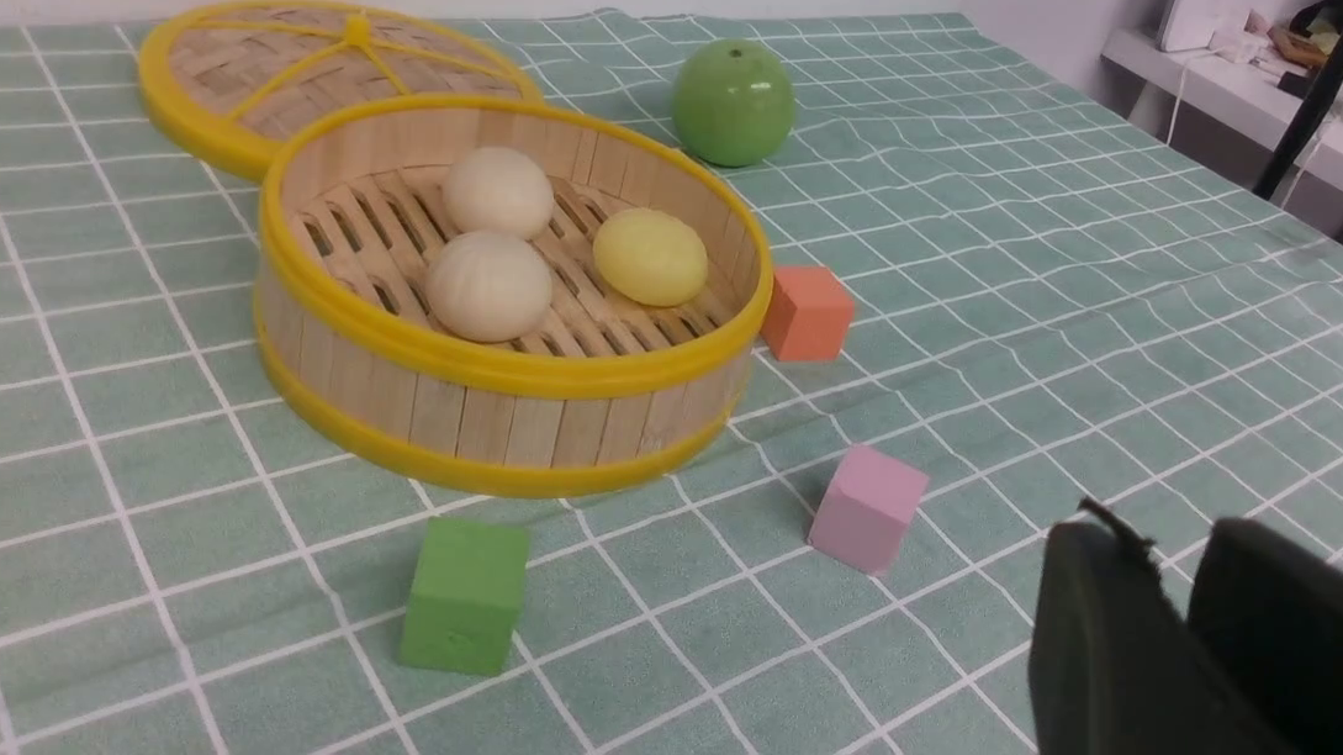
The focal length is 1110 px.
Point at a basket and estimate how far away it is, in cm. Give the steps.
Position in the image: (487, 376)
Edges: (262, 263), (758, 334)
Apparent size = √((758 − 262)² + (334 − 263)²) = 501 px
Actual size ≈ 19.8 cm
Depth = focal length × actual size / apparent size = 1110 × 19.8 / 501 = 43.9 cm
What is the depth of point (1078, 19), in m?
1.25
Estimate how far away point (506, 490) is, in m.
0.43
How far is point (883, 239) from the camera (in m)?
0.71
